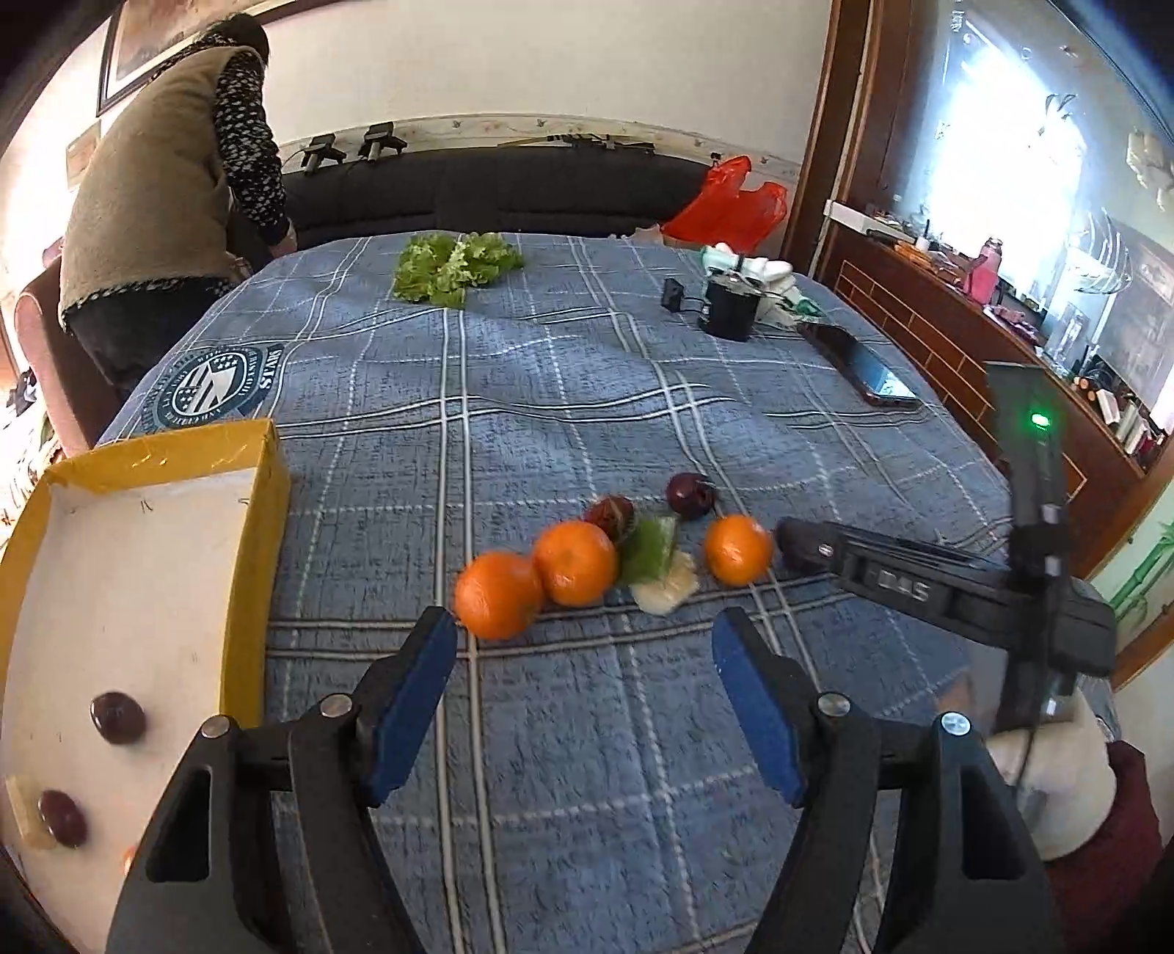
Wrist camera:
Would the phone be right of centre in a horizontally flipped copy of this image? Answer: no
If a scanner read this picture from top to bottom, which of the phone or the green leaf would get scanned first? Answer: the phone
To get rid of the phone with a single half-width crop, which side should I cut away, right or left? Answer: right
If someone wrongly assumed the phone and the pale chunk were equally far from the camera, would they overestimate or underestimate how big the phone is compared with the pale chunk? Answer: underestimate
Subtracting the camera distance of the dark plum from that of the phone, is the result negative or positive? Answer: positive
